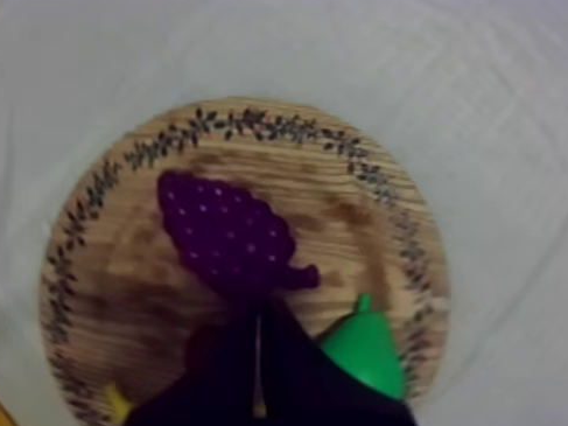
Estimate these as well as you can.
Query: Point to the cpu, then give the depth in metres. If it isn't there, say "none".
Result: none
Query: Where in the image can you see the grapes? If it isn't there, say "none".
Result: (228, 234)
